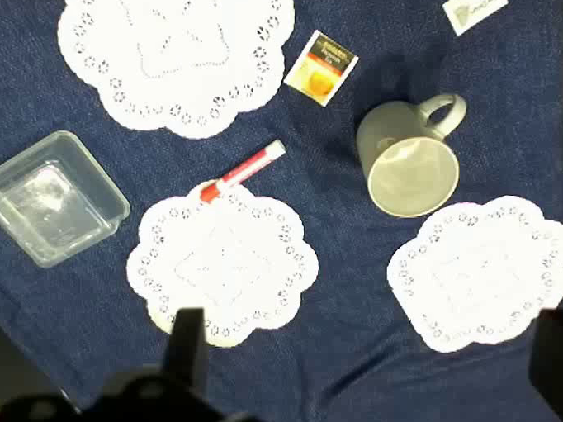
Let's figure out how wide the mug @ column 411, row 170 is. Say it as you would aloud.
Ten centimetres.
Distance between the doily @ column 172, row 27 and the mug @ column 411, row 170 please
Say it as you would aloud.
Twenty-nine centimetres.
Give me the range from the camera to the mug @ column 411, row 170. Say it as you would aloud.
Sixty-two centimetres.
